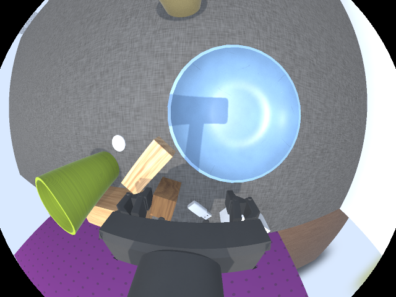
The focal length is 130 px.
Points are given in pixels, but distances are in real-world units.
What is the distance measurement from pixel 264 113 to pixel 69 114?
0.297 m

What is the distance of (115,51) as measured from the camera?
0.398ft

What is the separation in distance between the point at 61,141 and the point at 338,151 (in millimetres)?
541

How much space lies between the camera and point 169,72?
0.133 m

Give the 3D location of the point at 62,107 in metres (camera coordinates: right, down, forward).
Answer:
(-0.246, -0.073, 0.141)

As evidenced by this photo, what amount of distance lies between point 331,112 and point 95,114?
14.53 inches

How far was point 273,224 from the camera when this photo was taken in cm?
19.7

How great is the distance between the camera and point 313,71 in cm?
12.0

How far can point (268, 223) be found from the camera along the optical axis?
0.195 metres

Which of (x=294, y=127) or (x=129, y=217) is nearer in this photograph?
(x=129, y=217)

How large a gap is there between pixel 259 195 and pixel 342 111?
0.229 m

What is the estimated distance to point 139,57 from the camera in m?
0.126

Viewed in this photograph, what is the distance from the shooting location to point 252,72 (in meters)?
0.120

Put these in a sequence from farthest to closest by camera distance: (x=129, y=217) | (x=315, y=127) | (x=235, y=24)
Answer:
(x=315, y=127)
(x=235, y=24)
(x=129, y=217)

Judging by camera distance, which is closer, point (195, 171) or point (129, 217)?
point (129, 217)

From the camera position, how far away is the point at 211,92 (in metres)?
0.135

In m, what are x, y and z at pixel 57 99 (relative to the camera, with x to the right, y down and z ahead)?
(-0.264, -0.092, 0.136)
